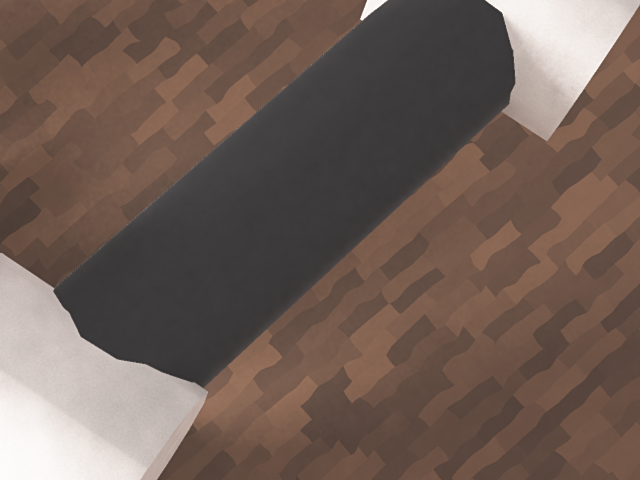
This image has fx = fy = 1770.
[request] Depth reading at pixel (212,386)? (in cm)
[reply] 115.6 centimetres
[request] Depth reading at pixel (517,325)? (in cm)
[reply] 116.5 centimetres
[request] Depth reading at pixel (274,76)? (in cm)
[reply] 118.3 centimetres
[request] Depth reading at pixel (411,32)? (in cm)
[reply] 87.3 centimetres
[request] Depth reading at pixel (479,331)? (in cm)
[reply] 116.4 centimetres
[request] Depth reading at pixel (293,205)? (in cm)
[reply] 83.3 centimetres
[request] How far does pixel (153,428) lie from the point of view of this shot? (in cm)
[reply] 77.6 centimetres
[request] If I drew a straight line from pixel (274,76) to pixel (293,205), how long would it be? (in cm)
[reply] 36.2 centimetres
